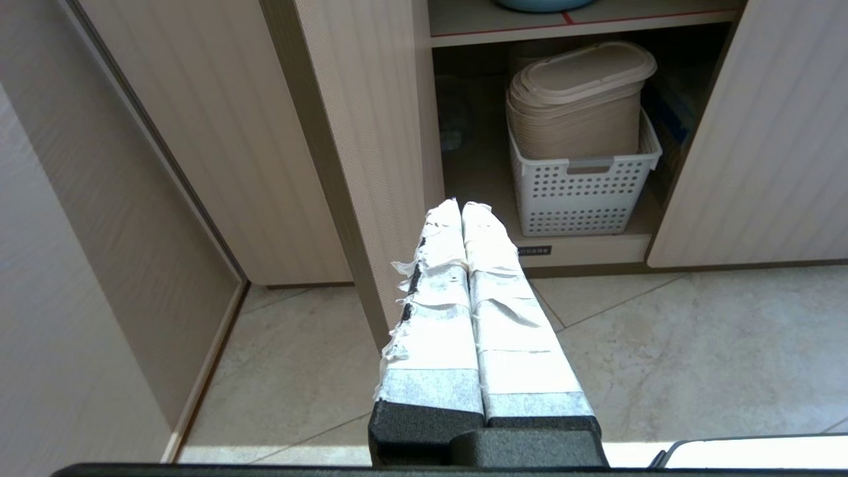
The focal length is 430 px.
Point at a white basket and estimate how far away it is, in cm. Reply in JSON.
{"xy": [575, 193], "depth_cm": 81.5}
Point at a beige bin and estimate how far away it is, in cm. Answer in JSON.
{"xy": [572, 97], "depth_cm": 69.6}
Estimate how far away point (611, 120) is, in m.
0.747
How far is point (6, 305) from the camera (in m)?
0.471
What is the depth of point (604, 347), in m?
0.802
